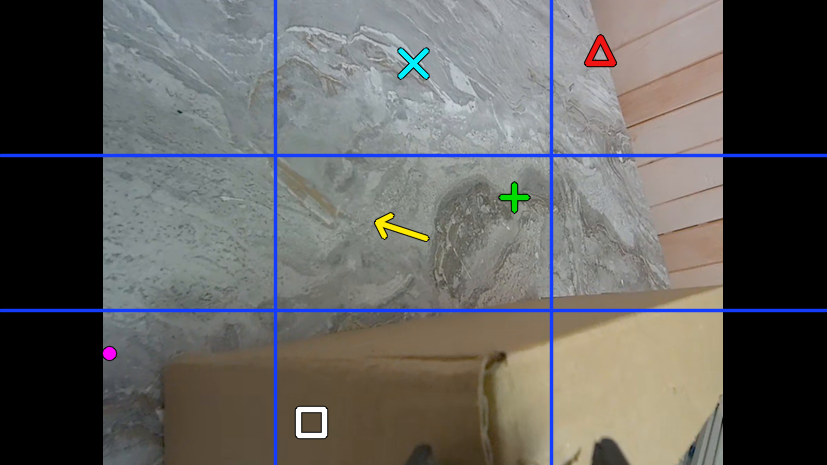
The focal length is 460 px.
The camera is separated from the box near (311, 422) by 13 cm.
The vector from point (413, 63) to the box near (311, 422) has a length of 28 cm.
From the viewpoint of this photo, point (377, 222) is 30 cm away.
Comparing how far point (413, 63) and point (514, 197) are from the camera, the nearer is point (413, 63).
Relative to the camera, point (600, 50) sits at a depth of 67 cm.
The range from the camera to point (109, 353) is 20 cm.
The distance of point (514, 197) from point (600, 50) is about 41 cm.
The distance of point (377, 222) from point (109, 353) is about 14 cm.
